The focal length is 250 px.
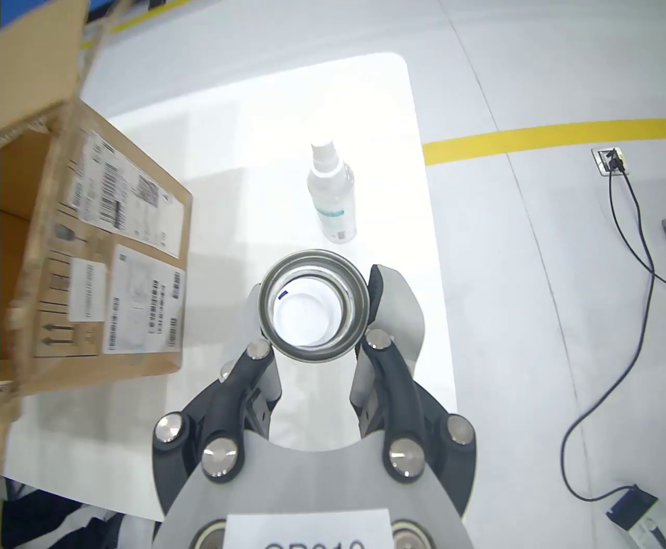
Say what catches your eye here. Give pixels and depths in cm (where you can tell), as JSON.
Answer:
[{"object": "box", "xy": [105, 250], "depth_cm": 21.5}, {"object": "open metal-rimmed jar", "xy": [313, 332]}, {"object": "spray bottle", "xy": [333, 198], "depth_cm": 20.5}]

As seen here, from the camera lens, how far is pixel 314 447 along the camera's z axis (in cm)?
25.3

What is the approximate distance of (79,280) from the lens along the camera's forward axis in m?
0.191

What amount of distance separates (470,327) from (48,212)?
907 millimetres

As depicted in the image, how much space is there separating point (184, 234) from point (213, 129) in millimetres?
166

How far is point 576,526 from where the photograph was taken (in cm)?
59.2

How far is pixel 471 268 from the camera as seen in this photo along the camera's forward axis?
2.678 ft

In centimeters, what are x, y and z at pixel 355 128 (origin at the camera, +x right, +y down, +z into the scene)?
(3.7, -18.3, 31.8)

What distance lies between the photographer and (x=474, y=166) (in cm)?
90.1

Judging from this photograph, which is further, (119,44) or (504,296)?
(119,44)

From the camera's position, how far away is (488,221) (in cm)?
84.6

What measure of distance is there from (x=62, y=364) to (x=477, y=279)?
0.929m

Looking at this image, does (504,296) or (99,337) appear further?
(504,296)

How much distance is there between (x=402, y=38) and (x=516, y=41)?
510mm

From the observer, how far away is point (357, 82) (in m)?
0.334

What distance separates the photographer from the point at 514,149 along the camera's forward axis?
0.891 metres

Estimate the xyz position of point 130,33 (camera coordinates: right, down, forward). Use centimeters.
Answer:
(-131.9, -162.4, 152.7)

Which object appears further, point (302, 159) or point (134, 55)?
point (134, 55)
